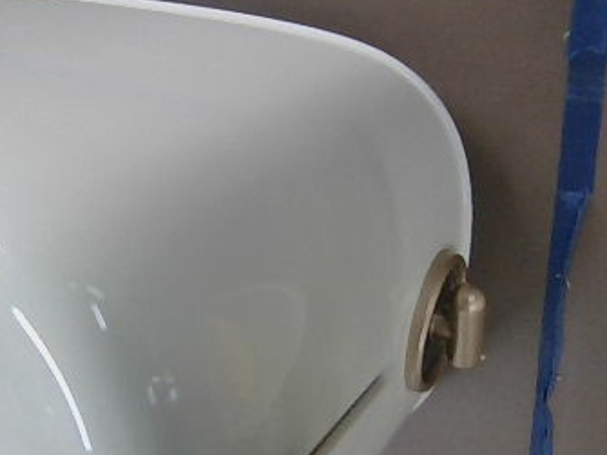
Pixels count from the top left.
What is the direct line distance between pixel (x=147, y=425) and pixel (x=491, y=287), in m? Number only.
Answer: 0.160
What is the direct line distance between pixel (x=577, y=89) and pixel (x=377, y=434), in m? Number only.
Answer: 0.110
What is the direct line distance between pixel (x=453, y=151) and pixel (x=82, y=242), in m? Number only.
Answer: 0.135
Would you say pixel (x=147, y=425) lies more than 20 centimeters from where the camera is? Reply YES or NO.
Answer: NO
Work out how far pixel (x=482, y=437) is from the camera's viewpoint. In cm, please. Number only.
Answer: 28.9
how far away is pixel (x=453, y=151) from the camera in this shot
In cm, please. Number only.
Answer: 24.2
